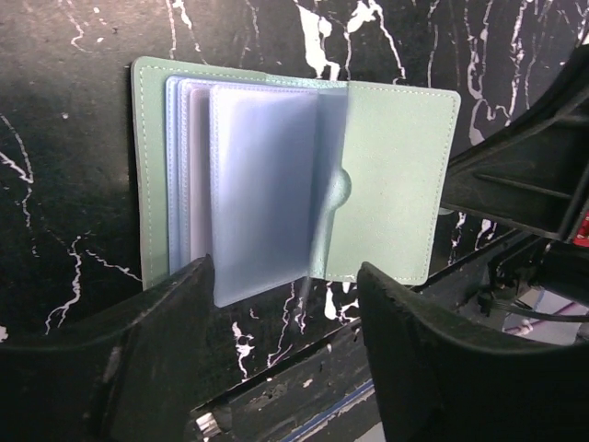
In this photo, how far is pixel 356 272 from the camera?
19.6cm

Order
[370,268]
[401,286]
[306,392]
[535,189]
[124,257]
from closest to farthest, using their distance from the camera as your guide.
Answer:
[401,286]
[370,268]
[124,257]
[535,189]
[306,392]

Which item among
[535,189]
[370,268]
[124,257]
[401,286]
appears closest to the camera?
[401,286]

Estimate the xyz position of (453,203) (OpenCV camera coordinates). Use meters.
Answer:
(0.100, -0.012, 0.218)

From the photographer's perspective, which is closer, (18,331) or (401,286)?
(401,286)

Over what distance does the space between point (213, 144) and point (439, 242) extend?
210 mm

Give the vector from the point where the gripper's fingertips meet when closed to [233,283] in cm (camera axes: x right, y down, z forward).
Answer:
(-2.4, 0.9, 2.2)

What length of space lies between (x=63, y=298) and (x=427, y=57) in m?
0.231

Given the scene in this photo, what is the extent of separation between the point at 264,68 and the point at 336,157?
0.052 m

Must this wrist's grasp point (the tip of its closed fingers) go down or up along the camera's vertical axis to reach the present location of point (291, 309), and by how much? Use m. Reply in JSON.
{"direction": "down", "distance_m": 0.033}

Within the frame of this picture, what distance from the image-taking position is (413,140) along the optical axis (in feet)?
0.575

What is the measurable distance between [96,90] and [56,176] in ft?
0.113

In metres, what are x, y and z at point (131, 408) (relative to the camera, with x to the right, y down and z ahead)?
(-0.033, 0.039, 0.075)

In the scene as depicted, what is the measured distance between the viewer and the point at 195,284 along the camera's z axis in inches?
4.90

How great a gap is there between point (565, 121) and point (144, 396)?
218 millimetres

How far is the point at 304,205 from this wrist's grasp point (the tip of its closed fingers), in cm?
4.5

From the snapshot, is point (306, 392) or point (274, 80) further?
point (306, 392)

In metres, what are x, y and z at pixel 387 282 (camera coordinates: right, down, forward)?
(0.032, 0.019, 0.116)

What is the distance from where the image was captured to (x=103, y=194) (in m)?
0.142

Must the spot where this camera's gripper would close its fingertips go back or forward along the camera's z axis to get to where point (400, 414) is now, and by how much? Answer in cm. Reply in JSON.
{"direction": "back", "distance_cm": 5.7}

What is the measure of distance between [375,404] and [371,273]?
0.230 metres

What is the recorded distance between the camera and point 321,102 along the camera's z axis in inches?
6.68

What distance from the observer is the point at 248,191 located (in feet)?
0.533

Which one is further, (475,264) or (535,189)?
(475,264)

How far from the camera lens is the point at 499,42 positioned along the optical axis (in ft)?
0.820

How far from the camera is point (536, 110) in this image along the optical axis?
199 mm

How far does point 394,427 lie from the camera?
0.098 metres
